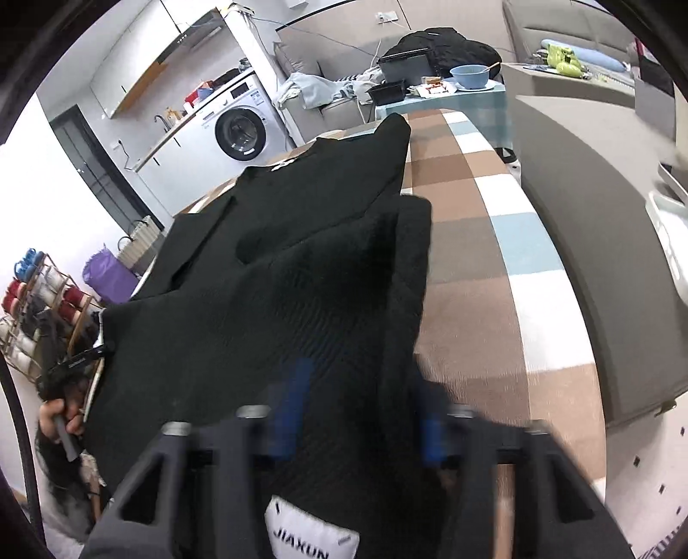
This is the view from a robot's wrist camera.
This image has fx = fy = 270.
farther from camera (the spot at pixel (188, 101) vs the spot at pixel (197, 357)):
The spot at pixel (188, 101).
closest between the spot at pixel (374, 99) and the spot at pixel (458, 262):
The spot at pixel (458, 262).
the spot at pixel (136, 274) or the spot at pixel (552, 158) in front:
The spot at pixel (552, 158).
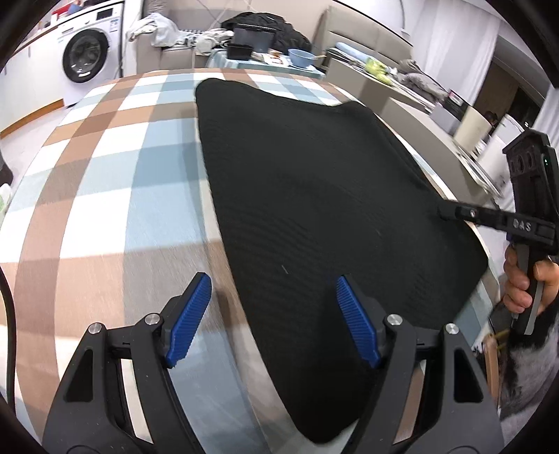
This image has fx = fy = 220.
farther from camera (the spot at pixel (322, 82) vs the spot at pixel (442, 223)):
The spot at pixel (322, 82).
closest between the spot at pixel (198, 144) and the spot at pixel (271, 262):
The spot at pixel (271, 262).
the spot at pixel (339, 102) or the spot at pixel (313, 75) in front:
The spot at pixel (339, 102).
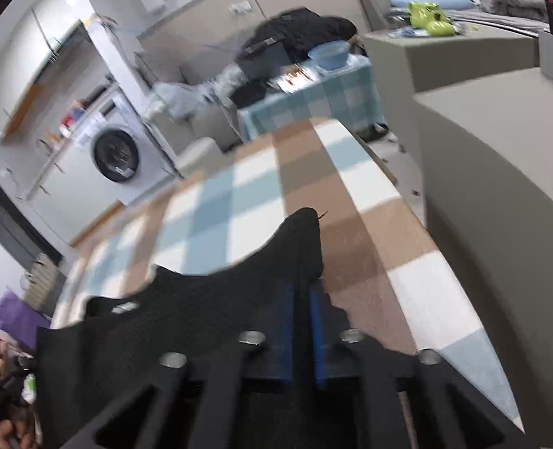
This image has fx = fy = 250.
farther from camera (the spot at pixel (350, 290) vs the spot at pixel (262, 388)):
The spot at pixel (350, 290).
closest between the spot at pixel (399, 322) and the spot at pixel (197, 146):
The spot at pixel (399, 322).
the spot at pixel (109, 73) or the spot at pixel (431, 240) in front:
The spot at pixel (431, 240).
